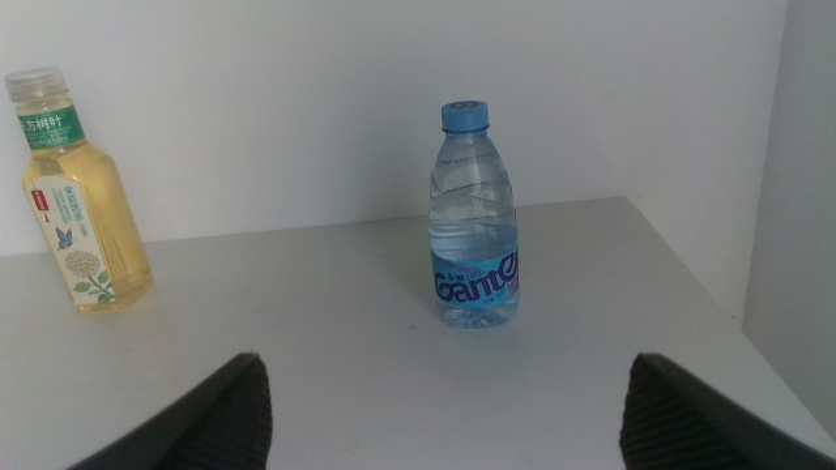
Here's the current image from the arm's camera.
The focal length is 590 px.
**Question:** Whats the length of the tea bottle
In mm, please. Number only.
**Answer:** 204

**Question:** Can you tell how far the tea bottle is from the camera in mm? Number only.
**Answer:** 478

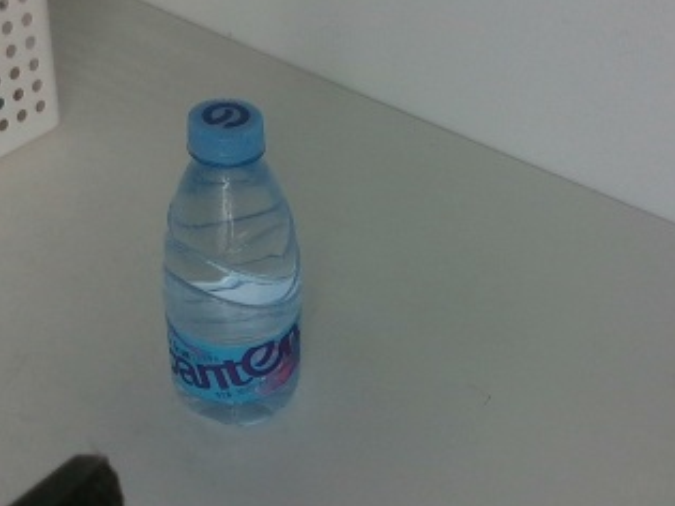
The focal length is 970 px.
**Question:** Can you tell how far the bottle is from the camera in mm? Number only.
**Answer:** 413

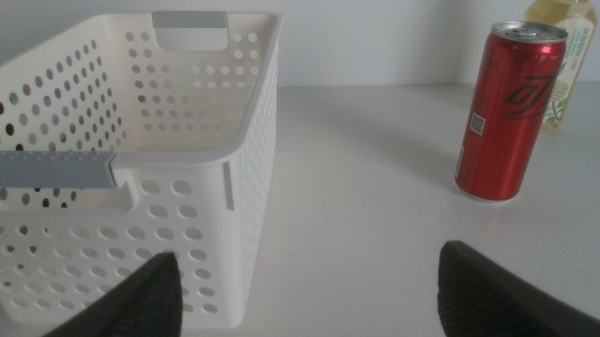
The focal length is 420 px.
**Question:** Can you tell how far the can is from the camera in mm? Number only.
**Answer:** 329

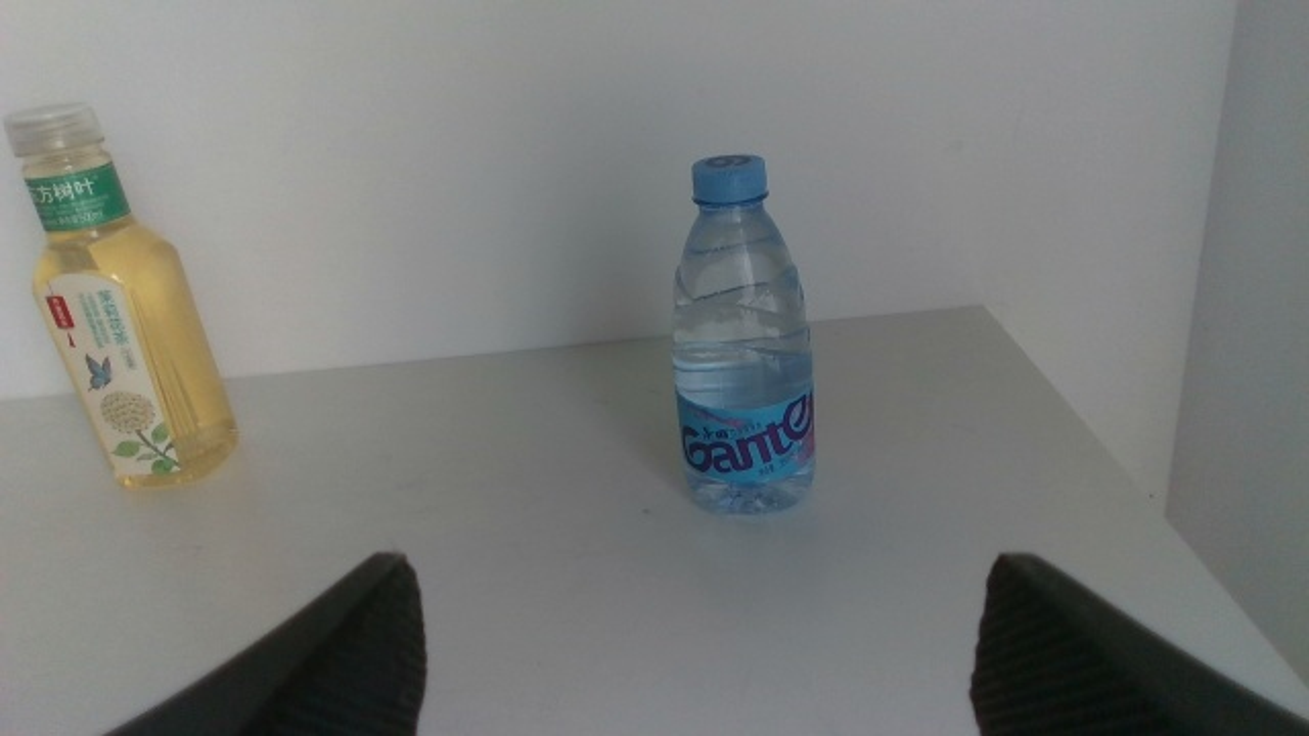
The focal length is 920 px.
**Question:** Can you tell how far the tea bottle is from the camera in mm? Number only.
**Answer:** 479

